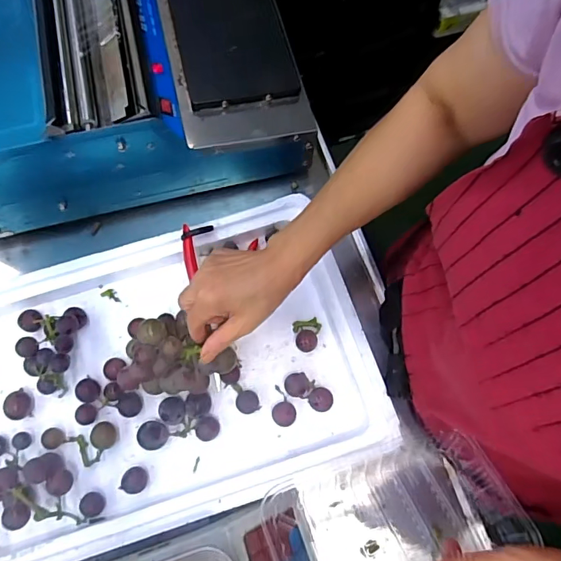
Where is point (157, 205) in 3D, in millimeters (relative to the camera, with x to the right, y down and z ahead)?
(-163, -98, 597)

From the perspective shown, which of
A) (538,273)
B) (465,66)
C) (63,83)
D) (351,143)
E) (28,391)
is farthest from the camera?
(351,143)

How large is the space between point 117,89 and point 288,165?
0.223 meters

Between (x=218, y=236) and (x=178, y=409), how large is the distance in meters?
0.200

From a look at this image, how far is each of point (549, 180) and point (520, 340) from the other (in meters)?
0.089

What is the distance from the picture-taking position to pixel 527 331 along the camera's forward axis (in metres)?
0.259

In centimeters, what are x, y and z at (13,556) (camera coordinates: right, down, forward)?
(-25.7, 26.3, 43.4)

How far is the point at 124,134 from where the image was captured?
17.71 inches

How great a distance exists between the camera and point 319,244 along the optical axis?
409mm

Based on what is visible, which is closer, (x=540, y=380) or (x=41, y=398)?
(x=540, y=380)

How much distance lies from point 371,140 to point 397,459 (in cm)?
32.8

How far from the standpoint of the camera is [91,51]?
0.467 metres

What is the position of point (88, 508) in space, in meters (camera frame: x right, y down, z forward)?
(-0.195, 0.229, 0.459)

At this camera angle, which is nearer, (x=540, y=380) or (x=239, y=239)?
(x=540, y=380)

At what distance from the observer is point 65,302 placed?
1.775ft

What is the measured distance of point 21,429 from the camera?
1.606 ft

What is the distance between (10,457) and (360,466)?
368 millimetres

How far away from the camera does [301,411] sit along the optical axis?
0.502m

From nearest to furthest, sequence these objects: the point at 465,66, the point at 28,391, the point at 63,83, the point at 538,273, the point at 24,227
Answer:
the point at 538,273
the point at 465,66
the point at 63,83
the point at 28,391
the point at 24,227

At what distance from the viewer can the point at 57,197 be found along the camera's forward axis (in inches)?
20.49

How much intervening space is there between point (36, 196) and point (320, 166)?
34.4 cm

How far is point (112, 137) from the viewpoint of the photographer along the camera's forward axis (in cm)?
45.0

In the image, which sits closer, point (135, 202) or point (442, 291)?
point (442, 291)
